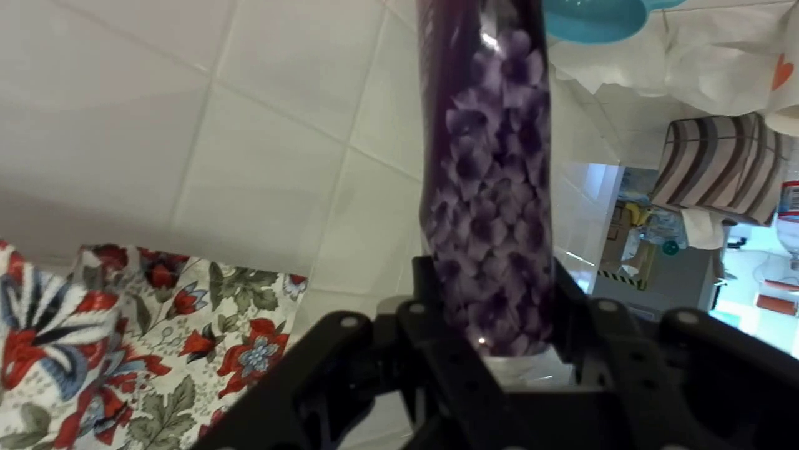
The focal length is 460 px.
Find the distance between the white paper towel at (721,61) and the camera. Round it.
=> 44 centimeters.
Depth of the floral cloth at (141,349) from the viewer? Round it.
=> 21 centimeters.
